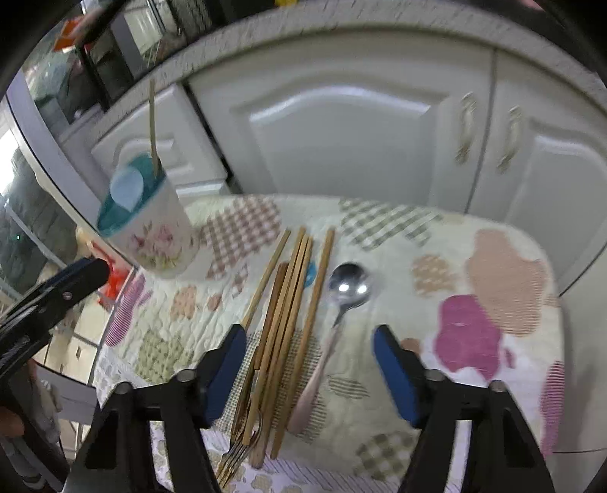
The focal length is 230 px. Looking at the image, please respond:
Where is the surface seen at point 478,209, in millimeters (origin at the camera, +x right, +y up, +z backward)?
(298, 104, -315)

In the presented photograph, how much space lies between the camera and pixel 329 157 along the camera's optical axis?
338mm

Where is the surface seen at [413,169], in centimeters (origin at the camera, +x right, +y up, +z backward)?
(16.4, 15.2, -30.8)

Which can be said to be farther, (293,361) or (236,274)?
(236,274)

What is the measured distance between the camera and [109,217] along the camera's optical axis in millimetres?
228

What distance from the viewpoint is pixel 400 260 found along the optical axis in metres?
0.224

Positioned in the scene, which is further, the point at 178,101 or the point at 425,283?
the point at 178,101

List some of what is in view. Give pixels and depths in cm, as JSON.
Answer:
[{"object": "chopsticks", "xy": [284, 302], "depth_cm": 22.1}]

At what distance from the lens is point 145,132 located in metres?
0.326

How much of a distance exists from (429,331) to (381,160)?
25.7 cm

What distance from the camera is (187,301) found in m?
0.257

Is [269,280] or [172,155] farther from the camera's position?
[172,155]

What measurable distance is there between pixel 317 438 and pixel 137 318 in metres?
0.278

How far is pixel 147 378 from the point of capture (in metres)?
0.207

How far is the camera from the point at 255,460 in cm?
14.5

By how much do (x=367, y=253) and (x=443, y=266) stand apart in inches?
3.24

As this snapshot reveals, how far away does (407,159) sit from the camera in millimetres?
295

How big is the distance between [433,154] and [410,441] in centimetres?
34.6
